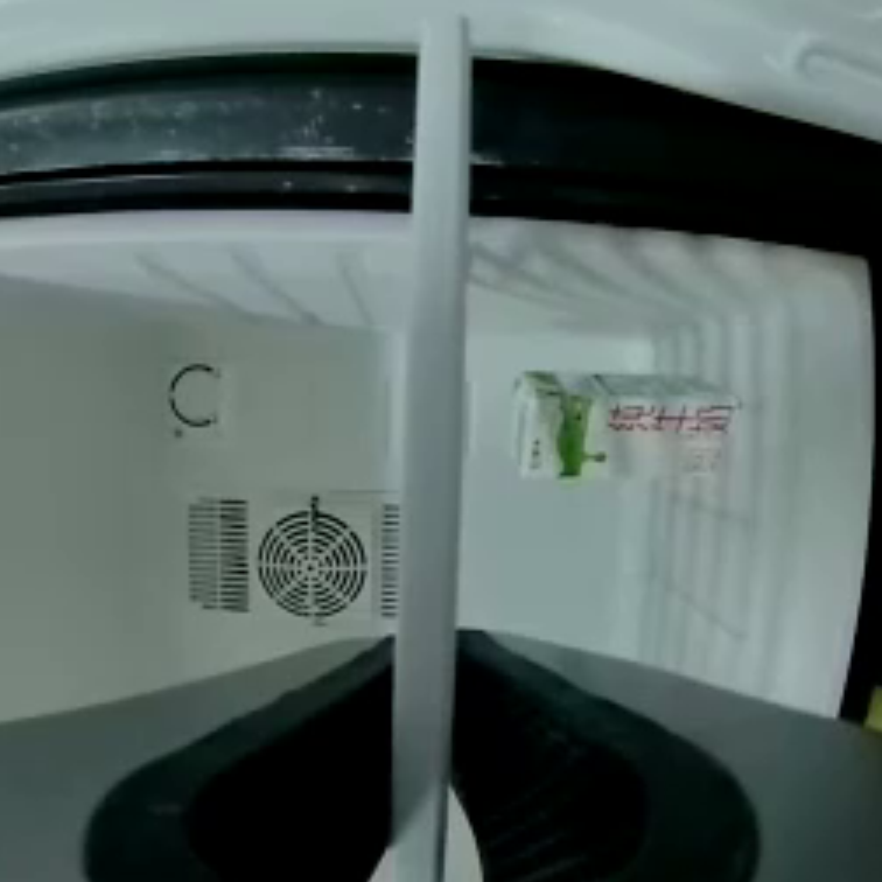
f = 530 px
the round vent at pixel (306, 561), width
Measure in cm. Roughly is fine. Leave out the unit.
8
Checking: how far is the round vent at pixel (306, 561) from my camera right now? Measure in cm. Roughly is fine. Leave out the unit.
36
